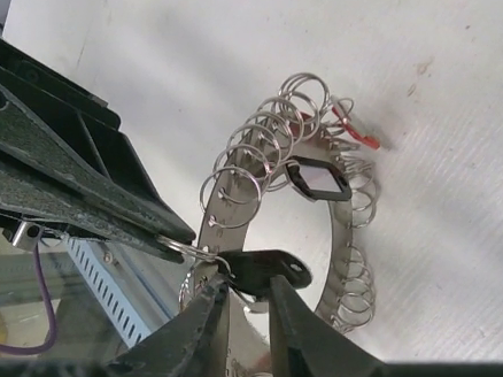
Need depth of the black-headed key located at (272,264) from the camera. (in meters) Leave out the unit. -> 0.167
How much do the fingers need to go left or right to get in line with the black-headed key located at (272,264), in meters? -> right 0.009
